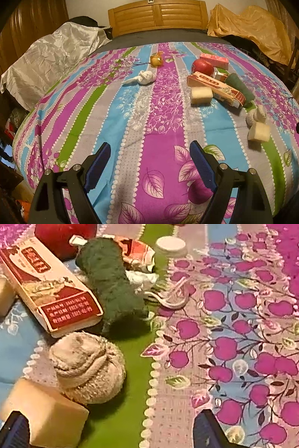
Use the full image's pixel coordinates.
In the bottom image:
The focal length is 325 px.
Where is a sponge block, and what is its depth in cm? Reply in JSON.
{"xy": [46, 413], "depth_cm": 19.1}
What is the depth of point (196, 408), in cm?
23.0
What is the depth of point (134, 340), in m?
0.286
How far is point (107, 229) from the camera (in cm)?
45.4
